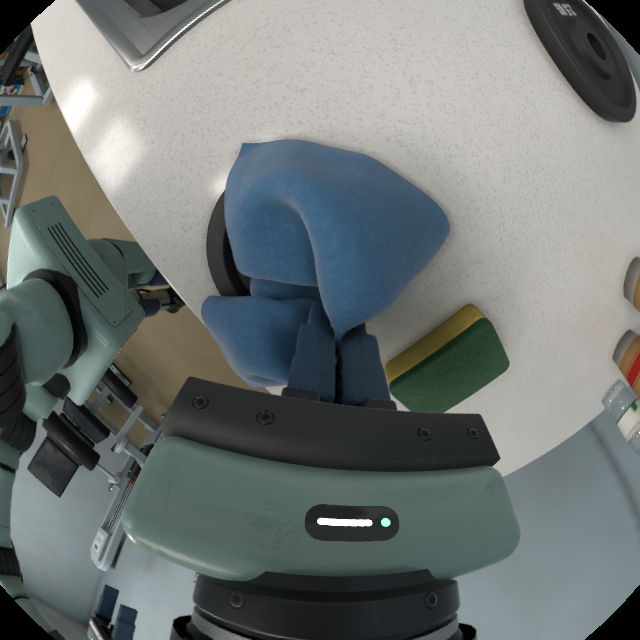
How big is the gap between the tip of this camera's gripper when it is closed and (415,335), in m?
0.081

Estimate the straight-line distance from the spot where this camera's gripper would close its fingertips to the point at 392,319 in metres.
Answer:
0.059

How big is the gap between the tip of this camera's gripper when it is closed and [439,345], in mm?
84

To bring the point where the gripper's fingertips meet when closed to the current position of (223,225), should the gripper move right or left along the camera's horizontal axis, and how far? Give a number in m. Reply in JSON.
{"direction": "left", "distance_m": 0.069}

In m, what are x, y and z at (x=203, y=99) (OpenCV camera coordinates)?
(-0.081, -0.153, 0.112)

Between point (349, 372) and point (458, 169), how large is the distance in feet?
0.492

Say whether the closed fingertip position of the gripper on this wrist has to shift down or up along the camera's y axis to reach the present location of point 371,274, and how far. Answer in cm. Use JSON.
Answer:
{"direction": "up", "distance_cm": 2.1}

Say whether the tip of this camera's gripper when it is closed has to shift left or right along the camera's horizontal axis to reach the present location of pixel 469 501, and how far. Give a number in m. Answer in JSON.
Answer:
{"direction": "right", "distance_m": 0.027}

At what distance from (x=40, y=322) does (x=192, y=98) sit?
11.21 inches

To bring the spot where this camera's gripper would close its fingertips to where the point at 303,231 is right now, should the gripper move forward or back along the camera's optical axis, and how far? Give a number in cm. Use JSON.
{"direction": "back", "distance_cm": 2.9}

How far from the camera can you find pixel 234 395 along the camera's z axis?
0.205ft

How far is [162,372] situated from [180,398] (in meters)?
1.874

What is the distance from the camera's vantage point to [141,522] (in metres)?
0.027

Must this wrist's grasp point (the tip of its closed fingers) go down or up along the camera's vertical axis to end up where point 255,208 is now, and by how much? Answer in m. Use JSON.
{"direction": "up", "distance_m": 0.058}

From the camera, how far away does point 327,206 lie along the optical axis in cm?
9.6

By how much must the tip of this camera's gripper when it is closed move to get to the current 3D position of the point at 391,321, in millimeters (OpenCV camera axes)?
(47, -1, 35)

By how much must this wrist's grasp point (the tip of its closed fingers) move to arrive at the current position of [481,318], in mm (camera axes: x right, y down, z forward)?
(107, -3, 0)

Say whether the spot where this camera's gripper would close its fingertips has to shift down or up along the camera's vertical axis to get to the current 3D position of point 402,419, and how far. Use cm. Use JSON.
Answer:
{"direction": "down", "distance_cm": 2.6}

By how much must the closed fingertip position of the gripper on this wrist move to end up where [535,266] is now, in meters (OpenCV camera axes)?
(0.175, -0.048, 0.000)

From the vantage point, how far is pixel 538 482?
477mm
